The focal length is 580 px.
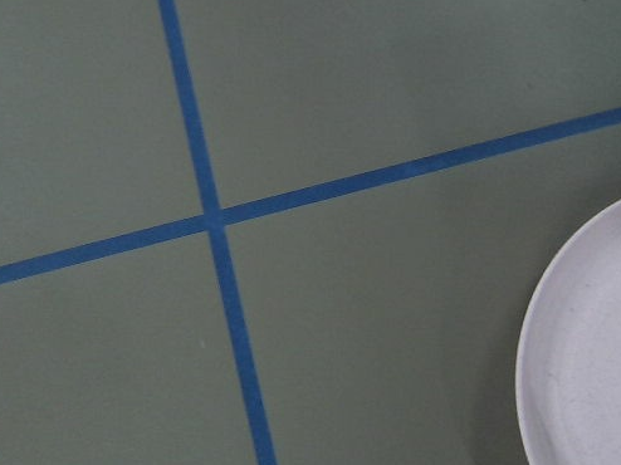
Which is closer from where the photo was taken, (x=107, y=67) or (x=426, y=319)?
(x=426, y=319)

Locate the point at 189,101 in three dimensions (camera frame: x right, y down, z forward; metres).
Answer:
(-0.073, -0.080, 0.358)

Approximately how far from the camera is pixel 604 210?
0.308 m

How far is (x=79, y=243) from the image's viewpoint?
1.130 ft

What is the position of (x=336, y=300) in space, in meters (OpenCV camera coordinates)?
(0.015, 0.039, 0.334)

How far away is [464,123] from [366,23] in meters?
0.089

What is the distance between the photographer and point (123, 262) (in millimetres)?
342

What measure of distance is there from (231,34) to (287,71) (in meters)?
0.042

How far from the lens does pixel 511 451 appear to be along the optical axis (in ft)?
1.038

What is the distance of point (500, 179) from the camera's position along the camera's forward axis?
0.343 m

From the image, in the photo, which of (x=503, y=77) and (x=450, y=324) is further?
(x=503, y=77)

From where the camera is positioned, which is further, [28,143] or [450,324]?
[28,143]

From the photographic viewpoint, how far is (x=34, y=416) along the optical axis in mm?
328

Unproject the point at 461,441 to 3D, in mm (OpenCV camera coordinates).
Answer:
(83, 115, 318)

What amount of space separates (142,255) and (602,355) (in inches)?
10.51

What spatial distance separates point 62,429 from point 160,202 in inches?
5.27

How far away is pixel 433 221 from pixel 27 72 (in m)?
0.262

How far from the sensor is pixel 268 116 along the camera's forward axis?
354mm

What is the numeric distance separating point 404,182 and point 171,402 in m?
0.180

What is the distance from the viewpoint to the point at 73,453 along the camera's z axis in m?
0.324

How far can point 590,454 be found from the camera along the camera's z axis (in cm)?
31.2
